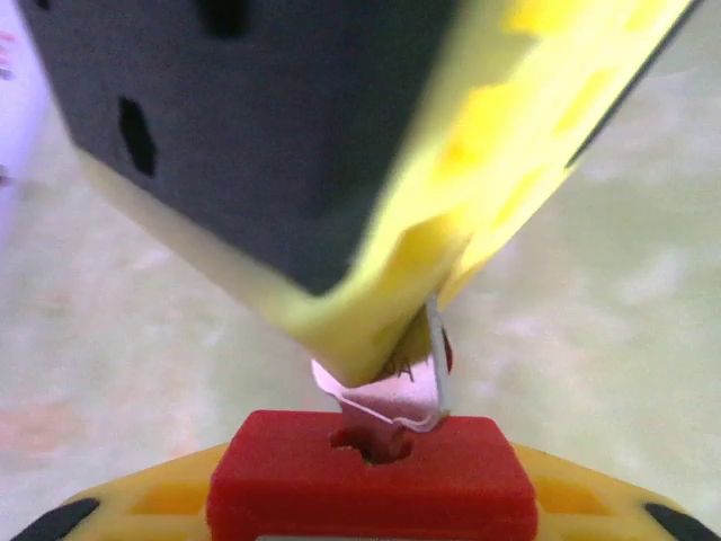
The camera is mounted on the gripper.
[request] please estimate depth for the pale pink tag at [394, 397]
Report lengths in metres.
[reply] Depth: 0.064 metres.
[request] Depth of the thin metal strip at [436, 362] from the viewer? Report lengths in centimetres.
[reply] About 5.8 centimetres from the camera.
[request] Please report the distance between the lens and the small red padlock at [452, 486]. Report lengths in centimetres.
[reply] It's roughly 5.1 centimetres from the lens.
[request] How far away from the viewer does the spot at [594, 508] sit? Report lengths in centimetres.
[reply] Approximately 5.9 centimetres.
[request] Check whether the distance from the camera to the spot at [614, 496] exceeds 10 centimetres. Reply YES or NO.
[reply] NO
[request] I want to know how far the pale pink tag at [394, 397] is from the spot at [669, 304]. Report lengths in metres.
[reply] Just about 0.142 metres.
